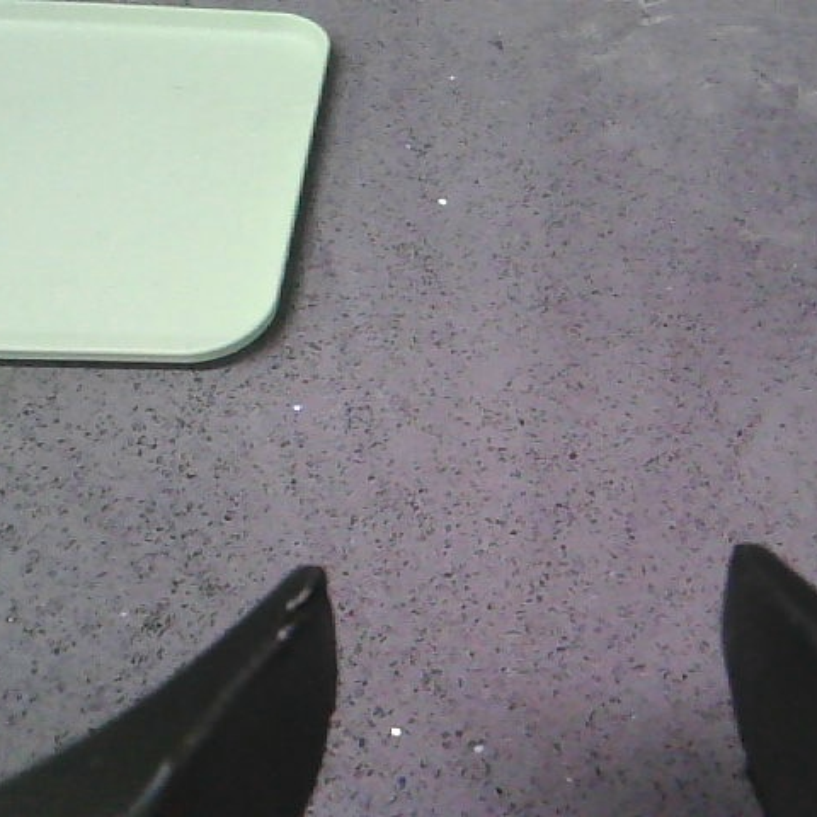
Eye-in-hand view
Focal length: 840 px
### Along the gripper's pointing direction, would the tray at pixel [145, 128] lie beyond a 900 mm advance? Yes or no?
No.

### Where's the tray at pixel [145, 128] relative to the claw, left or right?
From what I can see, left.

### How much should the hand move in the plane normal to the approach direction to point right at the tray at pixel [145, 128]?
Move 207 mm to the left and 43 mm up.

